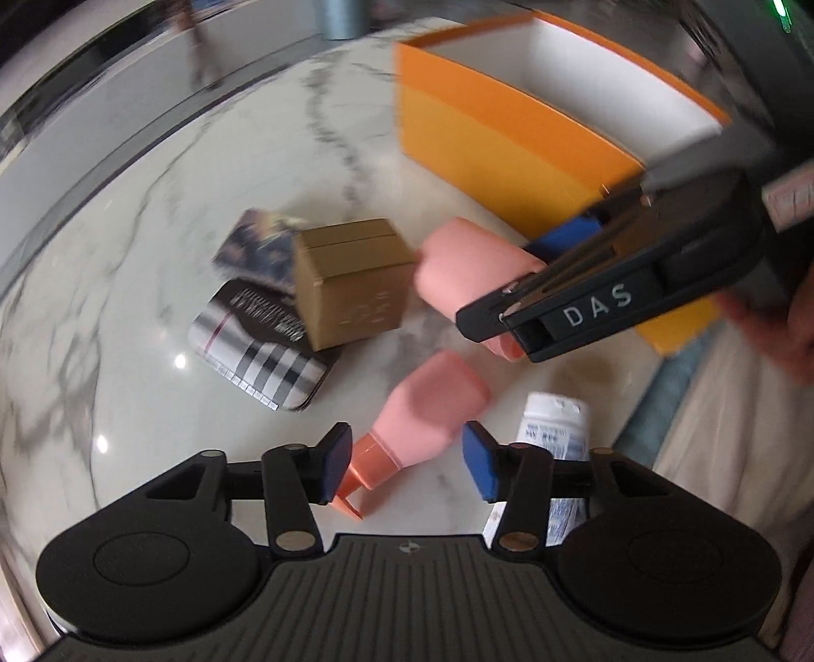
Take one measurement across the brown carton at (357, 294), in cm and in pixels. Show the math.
Actual span ≈ 6.3 cm
Edge pixels: (346, 223), (364, 338)
Span in pixels = √((364 - 346)² + (338 - 223)²) = 116 px
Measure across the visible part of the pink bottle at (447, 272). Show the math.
Actual span ≈ 5.0 cm
Edge pixels: (417, 291), (504, 240)
Span in pixels = √((504 - 417)² + (291 - 240)²) = 101 px
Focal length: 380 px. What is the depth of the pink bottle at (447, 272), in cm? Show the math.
Depth = focal length · actual span / span in pixels = 380 · 5.0 / 101 = 18.8 cm
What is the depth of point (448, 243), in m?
0.18
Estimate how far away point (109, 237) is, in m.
0.30
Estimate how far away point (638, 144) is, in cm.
31.4
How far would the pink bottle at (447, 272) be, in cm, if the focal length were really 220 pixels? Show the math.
Depth = focal length · actual span / span in pixels = 220 · 5.0 / 101 = 10.9 cm
